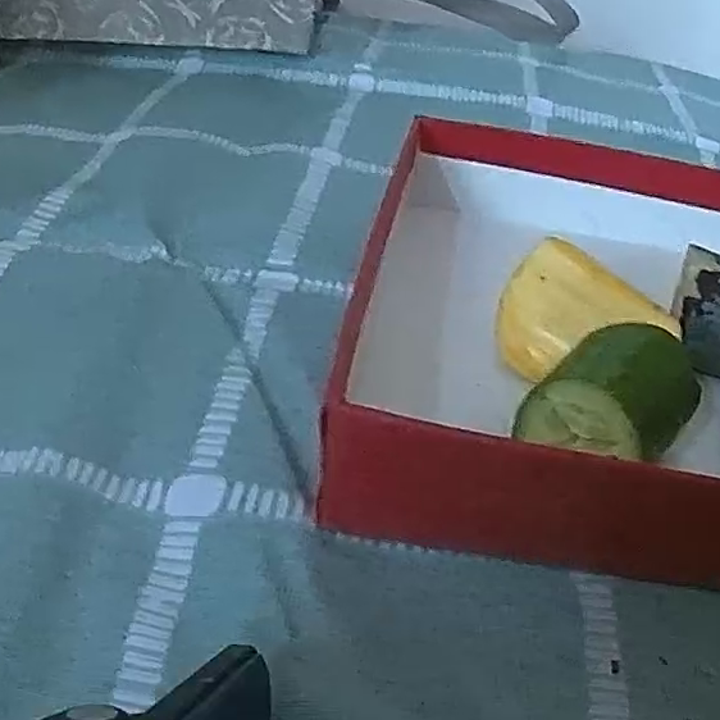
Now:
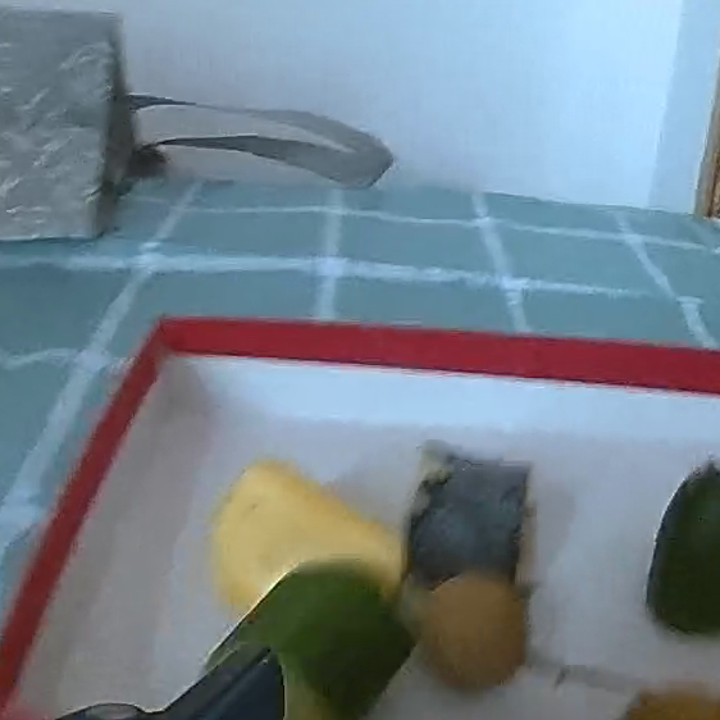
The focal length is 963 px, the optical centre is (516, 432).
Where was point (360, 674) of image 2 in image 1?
[662, 417]
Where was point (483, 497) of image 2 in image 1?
out of view
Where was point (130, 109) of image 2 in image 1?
out of view
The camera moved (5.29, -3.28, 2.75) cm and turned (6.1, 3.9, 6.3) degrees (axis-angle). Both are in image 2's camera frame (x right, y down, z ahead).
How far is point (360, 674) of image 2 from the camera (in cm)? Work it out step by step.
Same point in image 1: (662, 417)
Lens distortion: too large to triangulate
Depth ≈ 19.7 cm
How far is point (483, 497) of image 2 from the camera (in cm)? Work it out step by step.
Same point in image 1: out of view, so can't triangulate
Depth ≈ 24.4 cm
